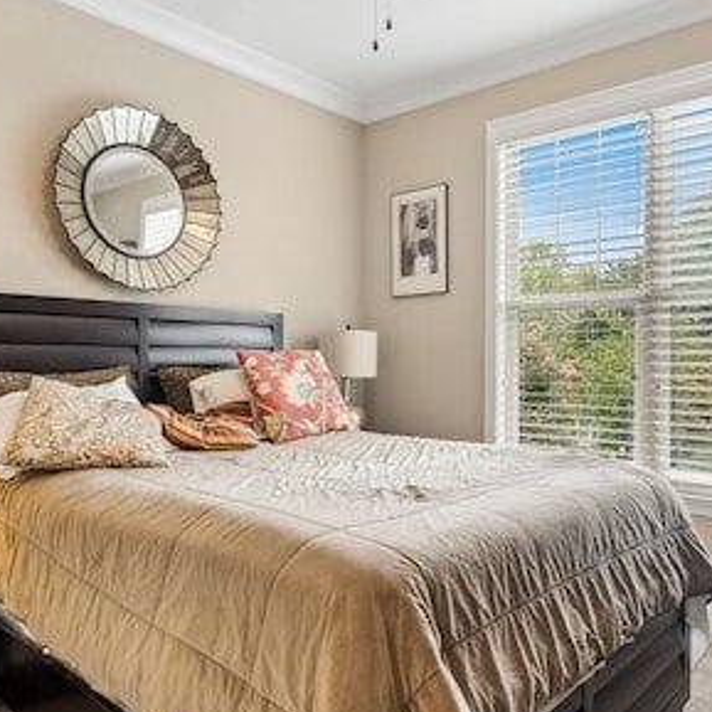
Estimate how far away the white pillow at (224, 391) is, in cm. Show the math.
Edge pixels: (189, 396), (248, 384)
Physical span ≈ 28.1 cm
Apparent span = √((248 − 189)² + (396 − 384)²) = 60 px
Focal length ≈ 660 px
Depth = focal length × physical span ÷ apparent span = 660 × 28.1 ÷ 60 = 309.1 cm
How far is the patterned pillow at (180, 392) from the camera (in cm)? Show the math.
Edge pixels: (156, 370), (216, 370)
Physical span ≈ 28.2 cm
Apparent span = 216 − 156 = 60 px
Depth = focal length × physical span ÷ apparent span = 660 × 28.2 ÷ 60 = 310.2 cm
